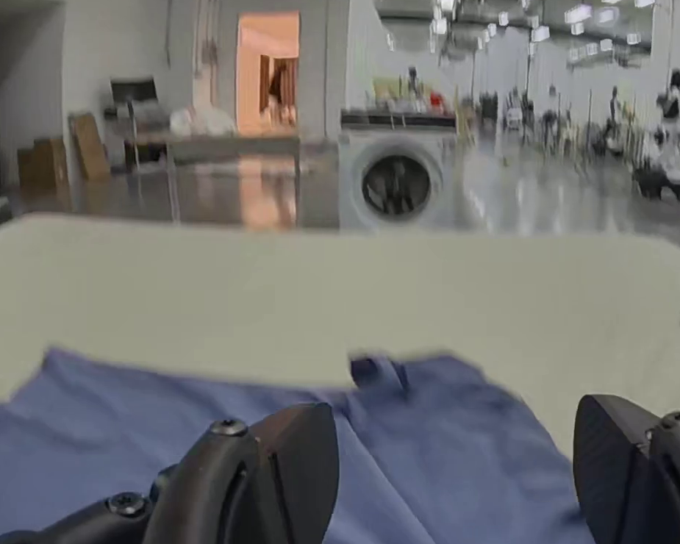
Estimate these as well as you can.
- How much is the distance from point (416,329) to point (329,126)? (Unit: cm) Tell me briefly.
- Estimated: 661 cm.
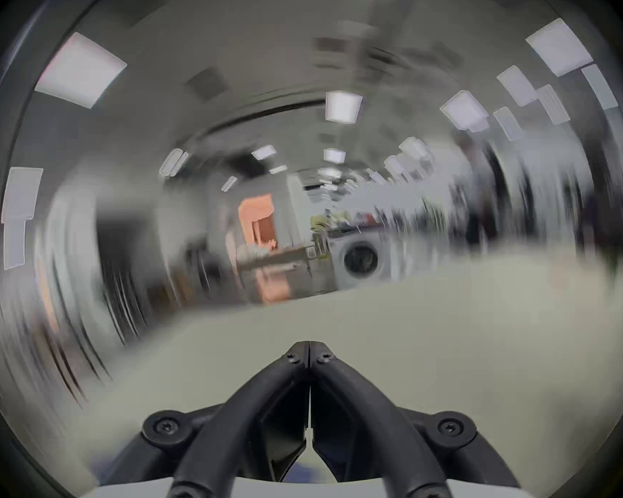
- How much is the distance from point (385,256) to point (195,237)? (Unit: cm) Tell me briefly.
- Estimated: 594 cm.
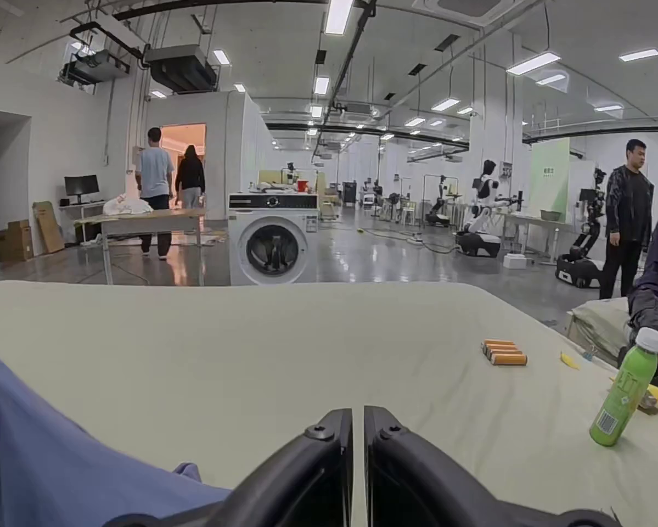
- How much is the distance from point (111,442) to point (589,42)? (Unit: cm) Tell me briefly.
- Estimated: 868 cm.
